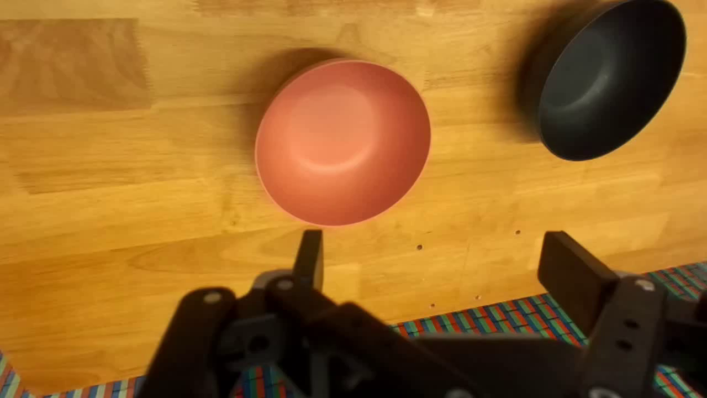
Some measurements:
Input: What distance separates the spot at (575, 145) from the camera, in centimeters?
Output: Close to 49.9 centimetres.
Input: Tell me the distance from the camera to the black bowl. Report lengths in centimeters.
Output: It's 48.2 centimetres away.
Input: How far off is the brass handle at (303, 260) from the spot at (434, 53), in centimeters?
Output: I don't see any brass handle in this image.
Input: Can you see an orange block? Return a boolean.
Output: false
